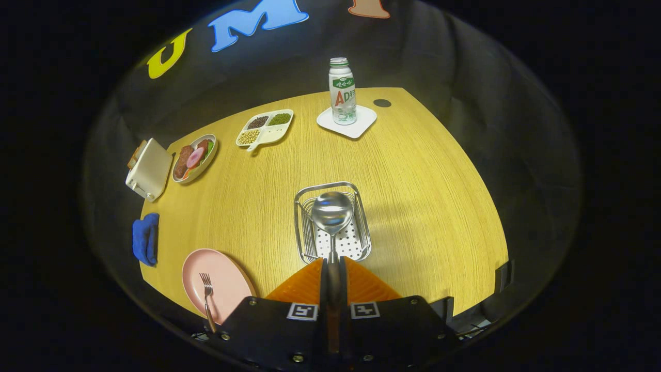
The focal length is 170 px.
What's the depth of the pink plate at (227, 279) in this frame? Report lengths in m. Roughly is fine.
0.21
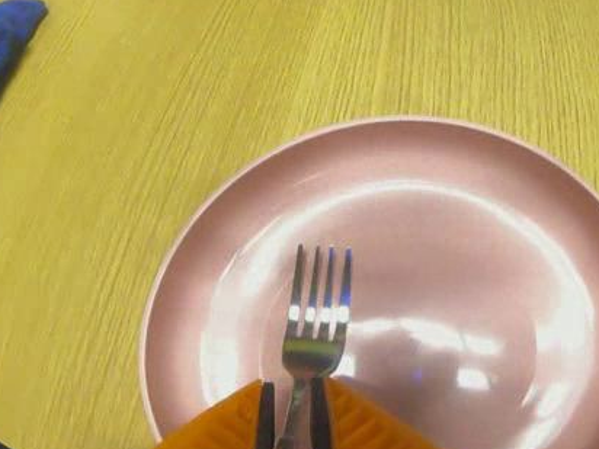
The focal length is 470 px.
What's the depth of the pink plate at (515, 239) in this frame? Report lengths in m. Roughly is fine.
0.18
